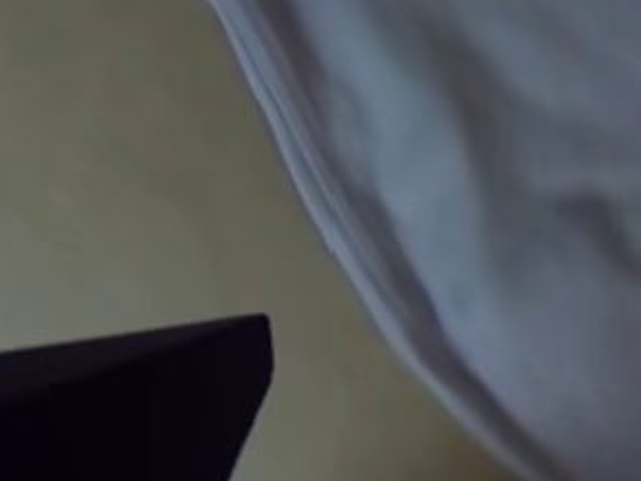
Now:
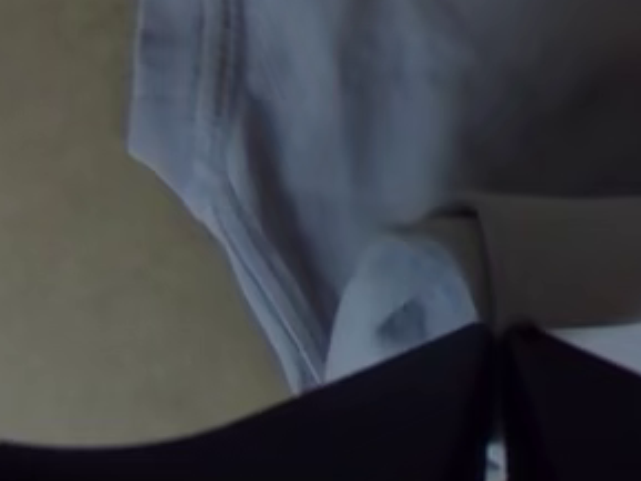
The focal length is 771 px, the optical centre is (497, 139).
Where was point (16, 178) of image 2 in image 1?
out of view
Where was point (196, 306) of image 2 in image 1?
[207, 89]
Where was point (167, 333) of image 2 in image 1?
[180, 114]
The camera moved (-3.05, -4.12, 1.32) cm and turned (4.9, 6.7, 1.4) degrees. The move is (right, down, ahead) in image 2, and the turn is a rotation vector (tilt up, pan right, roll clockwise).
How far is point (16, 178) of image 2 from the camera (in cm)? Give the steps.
In image 1: out of view, so can't triangulate
Depth by eye ≈ 19.2 cm
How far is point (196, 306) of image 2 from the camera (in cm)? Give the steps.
In image 1: (207, 89)
Lens distortion: too large to triangulate
Depth by eye ≈ 20.0 cm
